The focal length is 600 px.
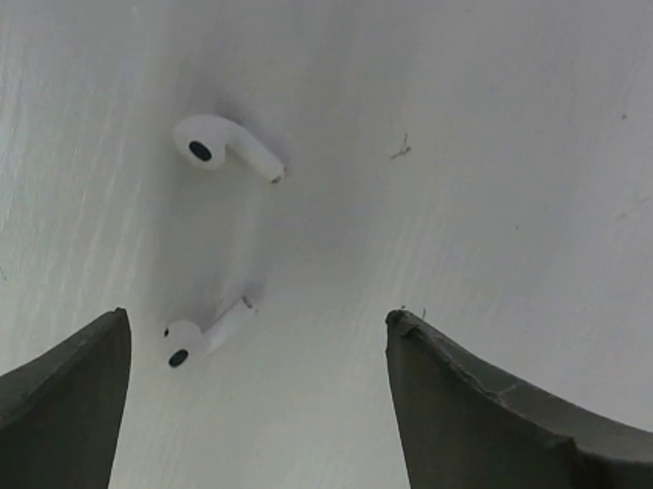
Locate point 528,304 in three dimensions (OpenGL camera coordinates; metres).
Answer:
(0.067, -0.020, -0.209)

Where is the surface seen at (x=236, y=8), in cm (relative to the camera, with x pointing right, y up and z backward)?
(-2.3, 6.1, -15.3)

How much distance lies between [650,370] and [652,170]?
78 millimetres

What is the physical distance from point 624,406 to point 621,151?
0.328ft

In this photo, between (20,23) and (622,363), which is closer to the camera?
(20,23)

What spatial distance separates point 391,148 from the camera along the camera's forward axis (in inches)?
6.98

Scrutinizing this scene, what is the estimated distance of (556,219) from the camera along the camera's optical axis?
0.657 ft

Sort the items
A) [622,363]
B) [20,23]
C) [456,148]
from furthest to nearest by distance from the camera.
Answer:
[622,363]
[456,148]
[20,23]

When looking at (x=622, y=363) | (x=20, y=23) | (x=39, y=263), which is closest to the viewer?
(x=20, y=23)

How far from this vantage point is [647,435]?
0.262 feet

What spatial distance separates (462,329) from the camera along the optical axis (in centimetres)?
20.5

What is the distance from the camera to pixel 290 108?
166mm

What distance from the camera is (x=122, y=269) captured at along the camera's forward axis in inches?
6.61

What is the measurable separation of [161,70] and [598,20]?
125mm

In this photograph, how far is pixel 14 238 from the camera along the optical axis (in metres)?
0.157

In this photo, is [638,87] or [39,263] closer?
[39,263]

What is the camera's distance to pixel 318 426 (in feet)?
0.670

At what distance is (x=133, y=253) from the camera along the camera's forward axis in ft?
0.549

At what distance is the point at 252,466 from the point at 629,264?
145mm

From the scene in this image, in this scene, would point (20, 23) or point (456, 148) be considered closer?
point (20, 23)

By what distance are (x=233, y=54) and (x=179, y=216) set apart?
0.046 m

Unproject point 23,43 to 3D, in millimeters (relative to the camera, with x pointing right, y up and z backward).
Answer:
(-75, 50, -142)

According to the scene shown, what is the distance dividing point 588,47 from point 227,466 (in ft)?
0.566
